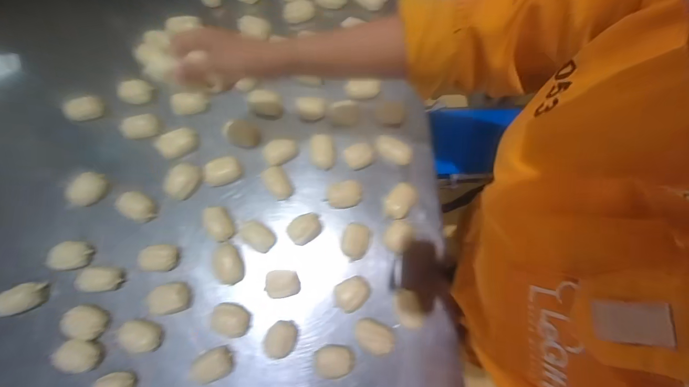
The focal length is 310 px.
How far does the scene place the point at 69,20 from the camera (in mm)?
694

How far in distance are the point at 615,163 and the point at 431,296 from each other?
0.377 meters

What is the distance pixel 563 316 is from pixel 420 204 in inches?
14.50

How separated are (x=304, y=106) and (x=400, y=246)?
314 mm

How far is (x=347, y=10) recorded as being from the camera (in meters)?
0.672

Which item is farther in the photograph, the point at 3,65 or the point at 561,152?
the point at 3,65

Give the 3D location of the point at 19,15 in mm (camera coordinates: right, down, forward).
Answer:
(-681, -373, 657)

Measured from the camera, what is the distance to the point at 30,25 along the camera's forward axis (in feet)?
2.181

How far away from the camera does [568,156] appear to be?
0.741ft

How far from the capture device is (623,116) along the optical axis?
0.197 m

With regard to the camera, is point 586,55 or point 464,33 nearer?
point 586,55

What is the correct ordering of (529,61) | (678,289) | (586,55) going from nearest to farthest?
1. (678,289)
2. (586,55)
3. (529,61)

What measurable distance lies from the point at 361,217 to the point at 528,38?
1.221ft

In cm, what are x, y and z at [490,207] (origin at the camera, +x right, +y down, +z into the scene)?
(13.7, 1.4, 29.5)

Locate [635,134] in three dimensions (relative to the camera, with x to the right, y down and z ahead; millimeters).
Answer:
(174, -35, 187)

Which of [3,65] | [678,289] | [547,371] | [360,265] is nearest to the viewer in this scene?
[678,289]

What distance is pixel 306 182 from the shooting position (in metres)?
0.570

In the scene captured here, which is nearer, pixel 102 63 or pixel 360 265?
pixel 360 265

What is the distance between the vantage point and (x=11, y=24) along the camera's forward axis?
0.651 m

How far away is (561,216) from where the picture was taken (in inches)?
8.56

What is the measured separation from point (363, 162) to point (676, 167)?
17.25 inches

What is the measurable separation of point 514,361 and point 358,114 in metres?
0.458

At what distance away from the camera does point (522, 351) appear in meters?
0.237
